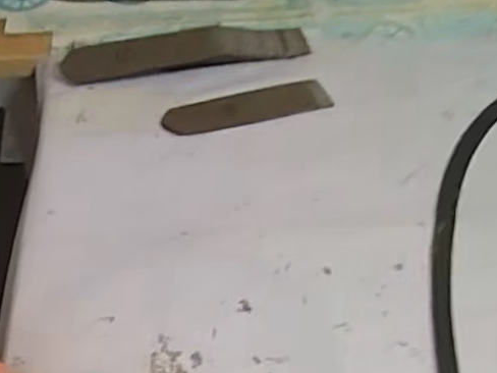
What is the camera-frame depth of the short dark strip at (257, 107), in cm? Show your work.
Edges: (161, 126), (326, 91)
Real size across the view ≈ 10.7 cm
Apparent size = √((326 − 161)² + (126 − 91)²) = 169 px
Focal length ≈ 620 px
Distance from the camera = focal length × real size / apparent size = 620 × 10.7 / 169 = 39.3 cm
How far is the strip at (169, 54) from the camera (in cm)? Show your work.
Edges: (59, 67), (304, 35)
Real size across the view ≈ 16.7 cm
Apparent size = √((304 − 59)² + (67 − 35)²) = 247 px
Distance from the camera = focal length × real size / apparent size = 620 × 16.7 / 247 = 41.9 cm
